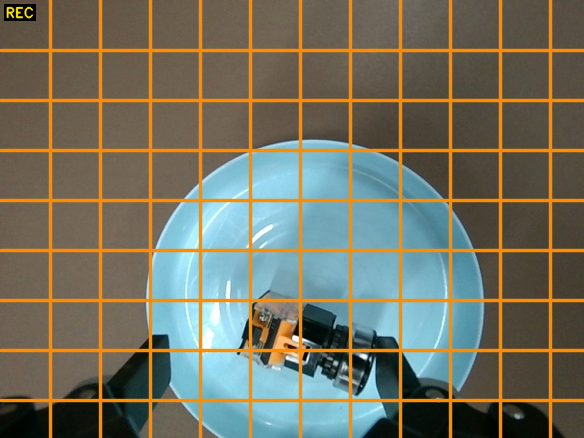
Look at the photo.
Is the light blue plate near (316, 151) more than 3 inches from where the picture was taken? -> yes
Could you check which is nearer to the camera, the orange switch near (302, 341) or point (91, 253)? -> Going with the orange switch near (302, 341).
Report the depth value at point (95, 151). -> It's 8.4 inches away.
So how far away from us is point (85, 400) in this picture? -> I'd say 4.0 inches.
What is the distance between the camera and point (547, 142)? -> Somewhere near 7.8 inches.
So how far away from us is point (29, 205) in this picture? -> I'd estimate 8.6 inches.
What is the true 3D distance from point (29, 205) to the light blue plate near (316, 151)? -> Looks like 7.1 inches.
